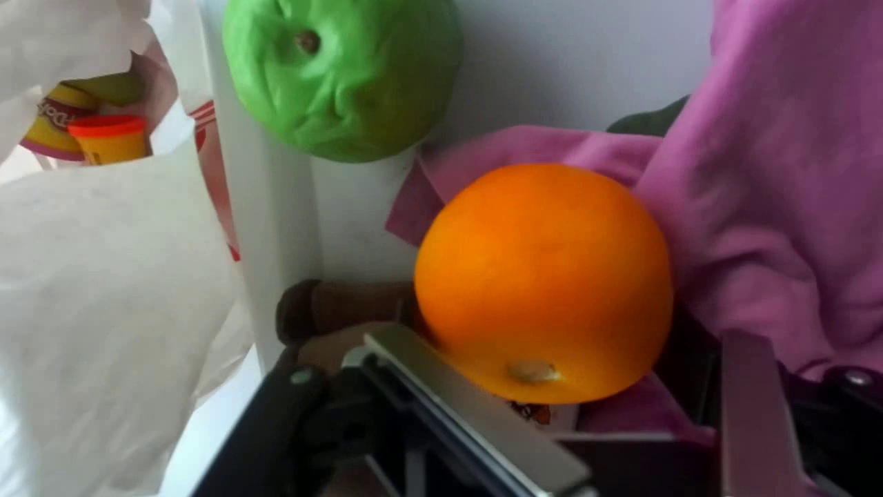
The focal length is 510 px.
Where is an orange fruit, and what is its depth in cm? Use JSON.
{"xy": [546, 269], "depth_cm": 12.0}
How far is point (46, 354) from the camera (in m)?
0.112
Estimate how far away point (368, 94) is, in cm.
15.7
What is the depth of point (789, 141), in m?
0.149
